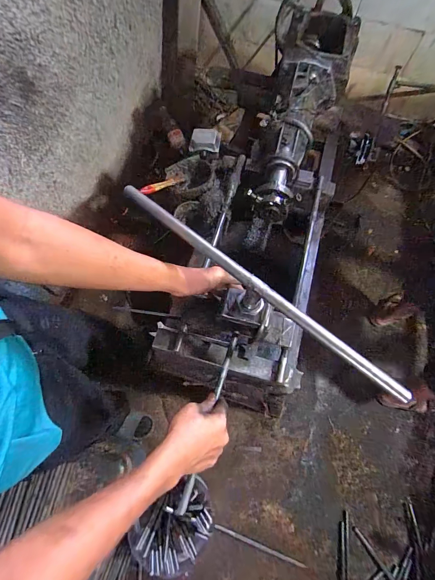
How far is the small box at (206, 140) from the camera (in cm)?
87.8
